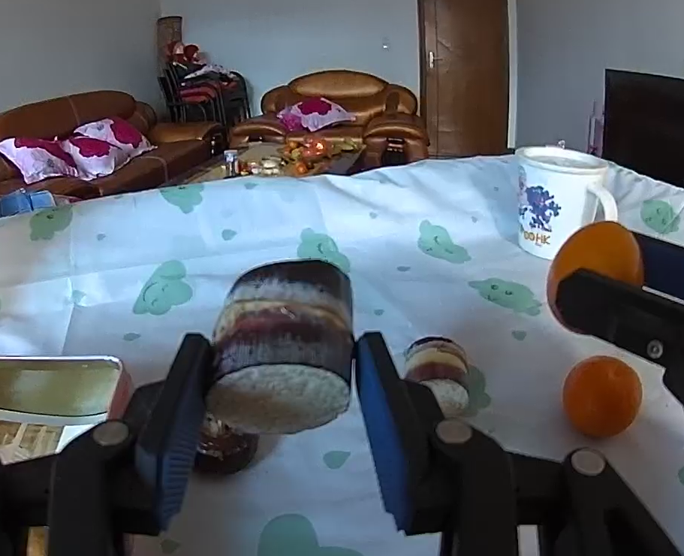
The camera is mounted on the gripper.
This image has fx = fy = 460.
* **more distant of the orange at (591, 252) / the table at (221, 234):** The table
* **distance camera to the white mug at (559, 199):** 15 in
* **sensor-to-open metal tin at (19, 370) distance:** 8 in
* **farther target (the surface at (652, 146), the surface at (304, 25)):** The surface at (304, 25)
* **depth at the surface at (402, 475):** 3 in
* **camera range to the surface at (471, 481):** 3 in
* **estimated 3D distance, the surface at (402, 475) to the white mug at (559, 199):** 15 in
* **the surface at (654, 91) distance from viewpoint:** 52 in
